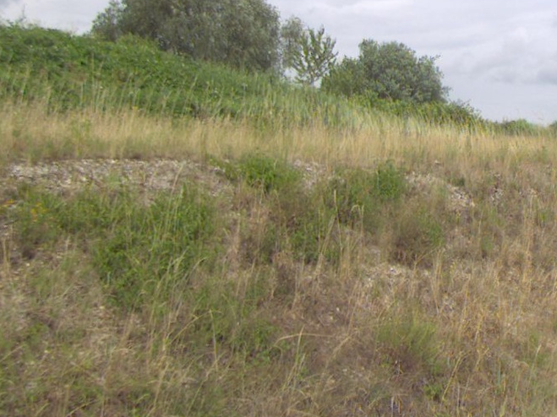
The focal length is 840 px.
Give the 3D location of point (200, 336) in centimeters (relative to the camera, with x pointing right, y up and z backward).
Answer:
(-53, -87, -604)

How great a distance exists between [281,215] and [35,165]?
219cm

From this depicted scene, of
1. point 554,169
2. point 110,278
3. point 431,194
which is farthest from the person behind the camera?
point 554,169

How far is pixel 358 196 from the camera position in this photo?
28.2 ft

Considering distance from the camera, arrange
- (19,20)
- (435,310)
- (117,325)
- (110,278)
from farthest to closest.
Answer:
(19,20)
(435,310)
(110,278)
(117,325)

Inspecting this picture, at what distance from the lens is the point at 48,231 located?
652 centimetres

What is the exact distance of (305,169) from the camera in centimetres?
855

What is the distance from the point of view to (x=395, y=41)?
2908 inches

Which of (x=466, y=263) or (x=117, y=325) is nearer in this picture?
(x=117, y=325)

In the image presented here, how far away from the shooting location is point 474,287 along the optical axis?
8.12 metres

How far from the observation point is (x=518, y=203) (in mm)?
10347

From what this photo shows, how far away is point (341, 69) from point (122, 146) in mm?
51584

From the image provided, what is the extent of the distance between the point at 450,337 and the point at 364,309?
80 centimetres

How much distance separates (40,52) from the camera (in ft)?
71.9

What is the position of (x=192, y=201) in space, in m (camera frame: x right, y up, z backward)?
(-0.71, 0.06, -7.20)

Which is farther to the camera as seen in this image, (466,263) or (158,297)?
(466,263)

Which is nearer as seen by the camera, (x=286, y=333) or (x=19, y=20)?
(x=286, y=333)

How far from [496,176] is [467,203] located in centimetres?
130

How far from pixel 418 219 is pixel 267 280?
223 cm

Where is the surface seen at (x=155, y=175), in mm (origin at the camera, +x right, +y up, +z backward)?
(-1121, 299, -7975)

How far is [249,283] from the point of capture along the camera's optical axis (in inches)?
267

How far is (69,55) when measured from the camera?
22.5 meters

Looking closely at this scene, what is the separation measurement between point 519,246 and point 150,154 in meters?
4.20
